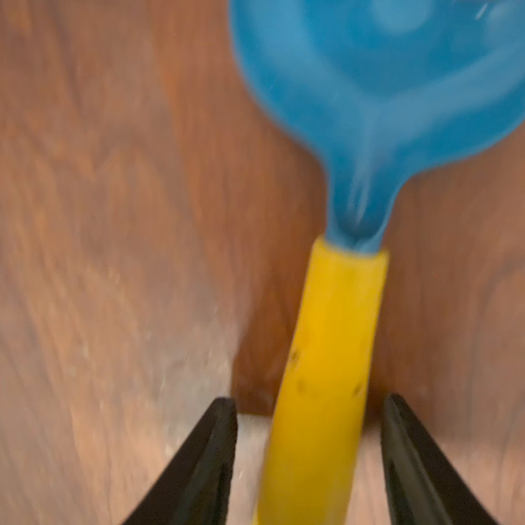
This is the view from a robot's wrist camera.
the yellow handle separation from fingertips (cm) = 2.2
